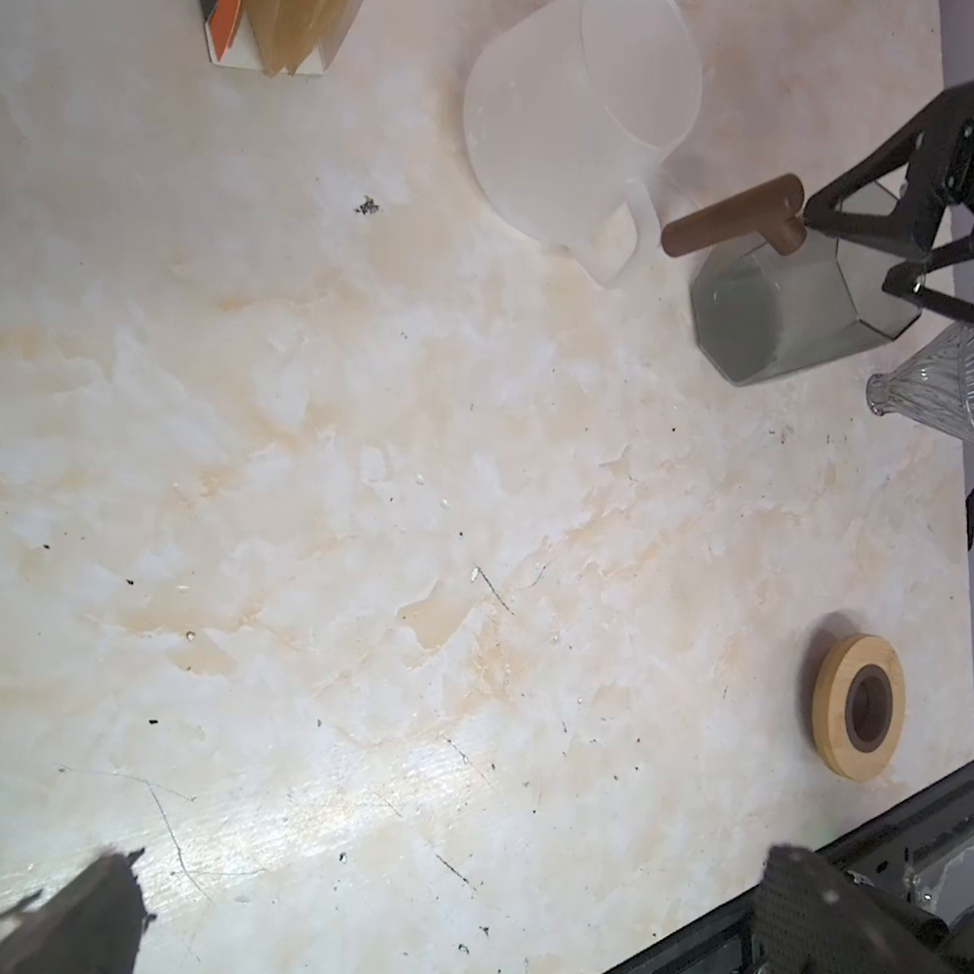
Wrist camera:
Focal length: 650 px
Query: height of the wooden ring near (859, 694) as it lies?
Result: Approximately 2.7 centimeters.
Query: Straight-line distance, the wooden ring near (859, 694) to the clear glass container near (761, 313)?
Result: Approximately 28.2 centimeters.
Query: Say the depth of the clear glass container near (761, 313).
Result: Approximately 39.7 centimeters.
